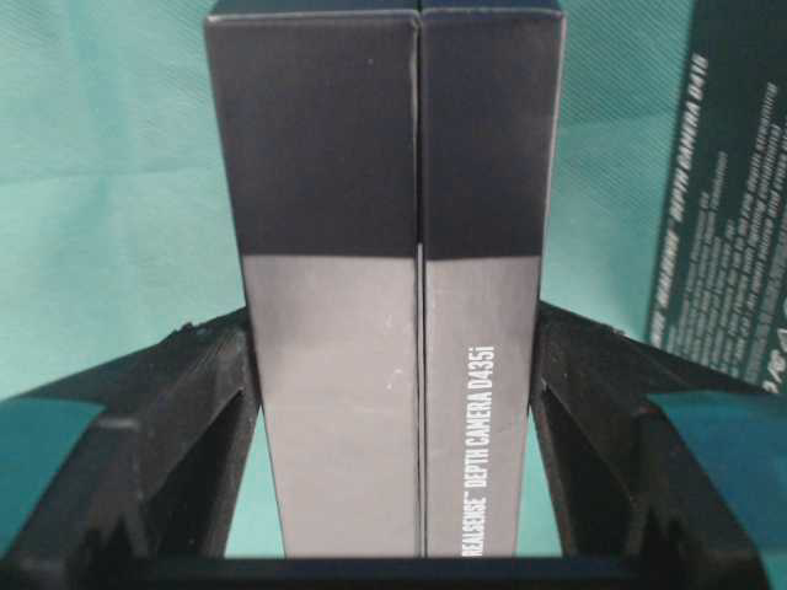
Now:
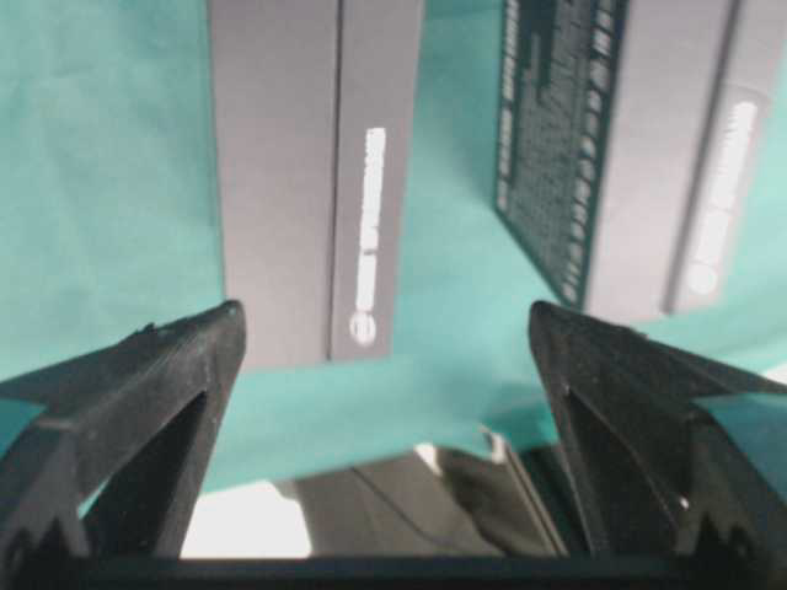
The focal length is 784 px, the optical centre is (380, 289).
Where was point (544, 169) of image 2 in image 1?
[719, 317]
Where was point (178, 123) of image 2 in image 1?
hidden
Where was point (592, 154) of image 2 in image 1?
out of view
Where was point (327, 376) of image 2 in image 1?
hidden
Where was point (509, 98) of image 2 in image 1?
[678, 219]
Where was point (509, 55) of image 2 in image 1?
[683, 168]
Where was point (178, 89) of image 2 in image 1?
hidden
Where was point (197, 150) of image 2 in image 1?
hidden
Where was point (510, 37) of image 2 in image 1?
[687, 146]
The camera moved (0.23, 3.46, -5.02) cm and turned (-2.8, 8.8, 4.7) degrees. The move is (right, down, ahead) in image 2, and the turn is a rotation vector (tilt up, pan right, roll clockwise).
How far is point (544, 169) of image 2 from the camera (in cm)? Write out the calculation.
Match in image 1: (719, 317)
Lens distortion: small
With the camera's turn undone = (719, 317) rotated by (2.8, -8.8, -4.7) degrees = (584, 257)
Disparity in y = 257 - 169 = 88 px
Pixels from centre = 257 - 289 = -32 px
Depth = (focal length * move down - pixels from centre * move ahead) / disparity = (784 * 3.46 - (-32) * (-5.02)) / 88 = (2712.64 - 160.64) / 88 = 2552 / 88 = 29.0 cm
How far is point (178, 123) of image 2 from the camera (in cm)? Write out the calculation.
Match in image 1: hidden, so can't triangulate
Depth by eye: about 29.1 cm
